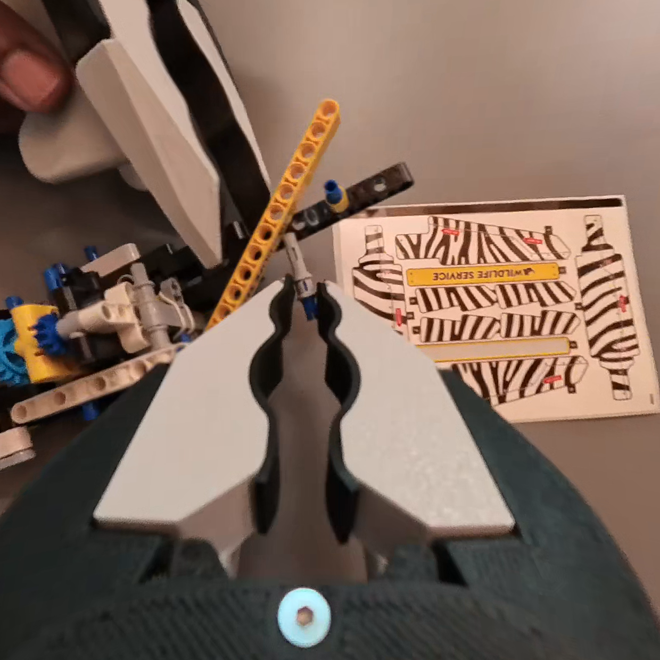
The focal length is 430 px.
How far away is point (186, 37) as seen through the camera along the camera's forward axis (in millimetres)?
150

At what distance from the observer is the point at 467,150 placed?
0.215 m

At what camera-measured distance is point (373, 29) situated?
0.215 meters

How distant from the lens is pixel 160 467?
0.232 ft

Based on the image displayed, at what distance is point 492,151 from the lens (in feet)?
0.708

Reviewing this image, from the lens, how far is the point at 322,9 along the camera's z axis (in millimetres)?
213

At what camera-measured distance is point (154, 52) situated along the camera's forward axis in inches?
4.80

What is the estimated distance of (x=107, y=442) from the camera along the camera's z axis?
0.075 metres

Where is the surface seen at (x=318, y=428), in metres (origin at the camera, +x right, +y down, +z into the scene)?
(-0.006, 0.044, 0.192)

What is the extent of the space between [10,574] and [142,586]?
0.019 metres

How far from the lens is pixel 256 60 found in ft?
0.678

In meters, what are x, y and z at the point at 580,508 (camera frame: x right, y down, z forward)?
(0.038, 0.027, 0.069)

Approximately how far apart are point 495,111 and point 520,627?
229mm

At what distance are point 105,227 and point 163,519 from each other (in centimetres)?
16.7

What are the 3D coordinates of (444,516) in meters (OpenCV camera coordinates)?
(0.017, 0.028, 0.067)

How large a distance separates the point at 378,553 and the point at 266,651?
0.033 m

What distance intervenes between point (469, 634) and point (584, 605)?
18 millimetres
